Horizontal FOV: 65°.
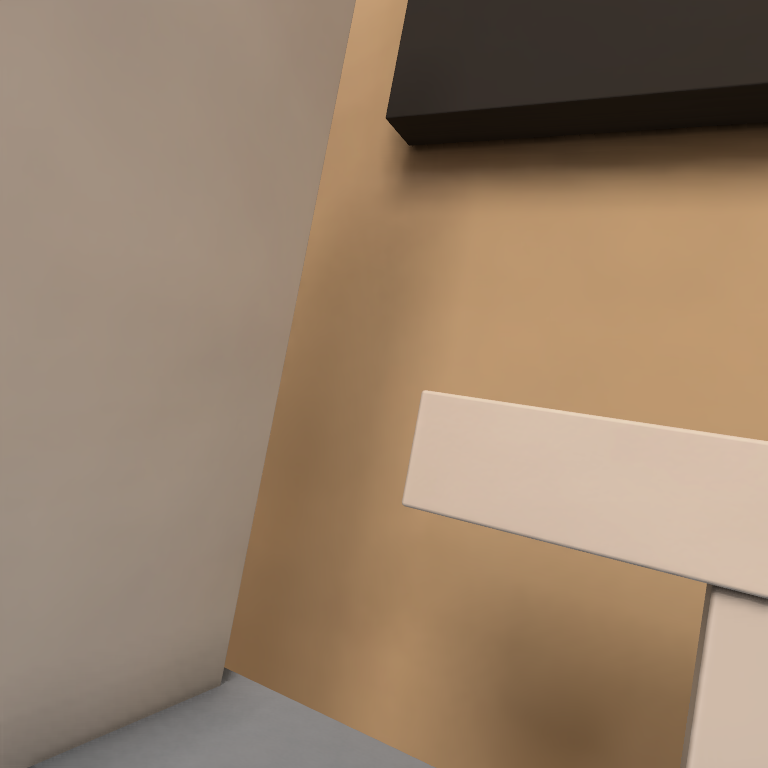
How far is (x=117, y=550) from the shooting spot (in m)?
0.278

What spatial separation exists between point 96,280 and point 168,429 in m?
0.080

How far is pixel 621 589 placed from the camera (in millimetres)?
482

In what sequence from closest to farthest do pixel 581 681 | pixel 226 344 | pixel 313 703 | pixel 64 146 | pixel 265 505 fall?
1. pixel 64 146
2. pixel 226 344
3. pixel 581 681
4. pixel 313 703
5. pixel 265 505

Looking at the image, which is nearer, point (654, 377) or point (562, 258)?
point (654, 377)

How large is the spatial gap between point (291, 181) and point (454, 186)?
293mm

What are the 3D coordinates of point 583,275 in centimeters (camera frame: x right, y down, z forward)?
(17.7, -9.6, 53.2)

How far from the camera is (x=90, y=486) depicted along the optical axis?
0.261 meters

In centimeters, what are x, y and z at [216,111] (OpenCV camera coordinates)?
(-8.2, -13.4, 29.5)

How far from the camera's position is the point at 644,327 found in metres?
0.503

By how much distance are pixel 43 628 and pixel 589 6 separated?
0.581 m

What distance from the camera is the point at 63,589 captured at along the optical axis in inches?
10.08

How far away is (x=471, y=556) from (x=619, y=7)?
1.574 ft

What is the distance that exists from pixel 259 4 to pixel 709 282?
388 mm

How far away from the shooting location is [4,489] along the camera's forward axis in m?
0.229

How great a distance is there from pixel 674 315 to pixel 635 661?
0.912ft

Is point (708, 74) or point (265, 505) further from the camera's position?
point (265, 505)

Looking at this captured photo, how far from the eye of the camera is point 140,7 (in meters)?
0.252

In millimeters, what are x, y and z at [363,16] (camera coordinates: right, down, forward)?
(-24, -423, 690)

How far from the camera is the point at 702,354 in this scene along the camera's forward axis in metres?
0.480

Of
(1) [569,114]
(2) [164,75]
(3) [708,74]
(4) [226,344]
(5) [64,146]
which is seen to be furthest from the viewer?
(1) [569,114]

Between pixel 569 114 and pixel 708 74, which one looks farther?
pixel 569 114

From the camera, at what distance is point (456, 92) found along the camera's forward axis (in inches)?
21.63
